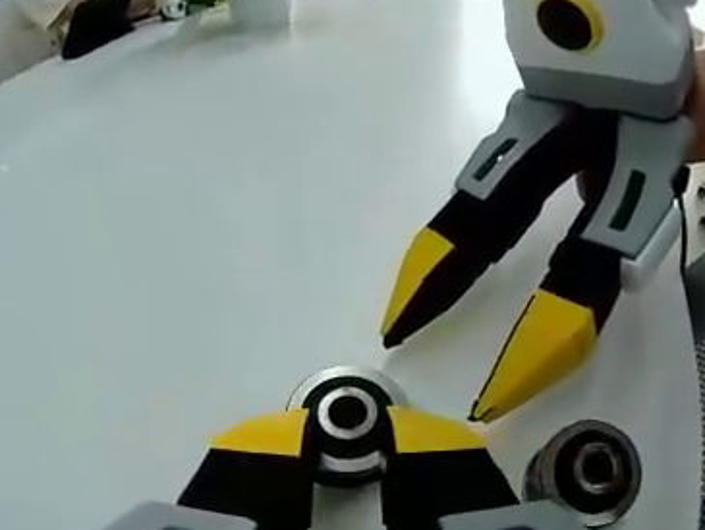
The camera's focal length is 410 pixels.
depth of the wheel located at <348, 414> It's roughly 13.0 centimeters from the lens.
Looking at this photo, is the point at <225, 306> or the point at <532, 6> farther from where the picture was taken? The more distant is the point at <225, 306>.
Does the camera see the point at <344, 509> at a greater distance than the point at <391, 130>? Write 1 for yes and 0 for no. 0
